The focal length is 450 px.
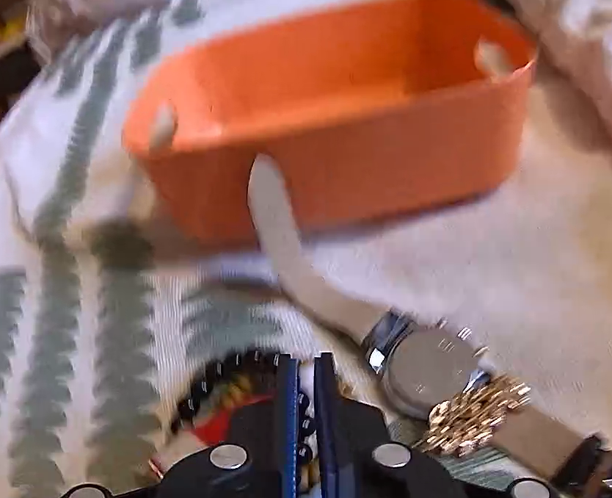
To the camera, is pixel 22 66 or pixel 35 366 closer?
pixel 35 366

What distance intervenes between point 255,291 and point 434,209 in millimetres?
95

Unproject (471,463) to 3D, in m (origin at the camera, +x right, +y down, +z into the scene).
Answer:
(0.056, 0.071, 0.133)

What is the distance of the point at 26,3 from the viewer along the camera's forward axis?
1.277 metres

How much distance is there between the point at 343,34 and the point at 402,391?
221mm

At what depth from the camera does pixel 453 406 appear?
0.477ft

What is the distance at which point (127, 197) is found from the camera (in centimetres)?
29.9

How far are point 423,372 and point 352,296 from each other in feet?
0.154

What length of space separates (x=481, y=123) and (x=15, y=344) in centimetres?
29.7

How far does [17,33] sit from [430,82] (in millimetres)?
1495

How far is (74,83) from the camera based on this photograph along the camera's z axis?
1.707ft

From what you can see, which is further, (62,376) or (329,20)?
(329,20)

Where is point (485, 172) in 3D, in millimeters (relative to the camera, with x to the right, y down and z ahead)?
(82, -35, 196)

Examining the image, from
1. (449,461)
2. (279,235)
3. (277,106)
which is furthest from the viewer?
(277,106)

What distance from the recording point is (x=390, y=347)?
0.552 feet

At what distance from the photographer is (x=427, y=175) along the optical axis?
19.2cm

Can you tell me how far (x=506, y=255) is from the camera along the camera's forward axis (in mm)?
187

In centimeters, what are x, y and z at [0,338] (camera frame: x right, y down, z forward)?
(-21.0, 6.1, 25.7)

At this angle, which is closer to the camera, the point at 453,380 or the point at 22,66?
the point at 453,380

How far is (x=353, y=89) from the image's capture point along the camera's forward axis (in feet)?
0.962

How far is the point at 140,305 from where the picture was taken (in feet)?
0.739

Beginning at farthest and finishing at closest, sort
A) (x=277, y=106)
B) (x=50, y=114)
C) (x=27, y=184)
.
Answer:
(x=50, y=114)
(x=27, y=184)
(x=277, y=106)

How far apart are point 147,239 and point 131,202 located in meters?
0.051
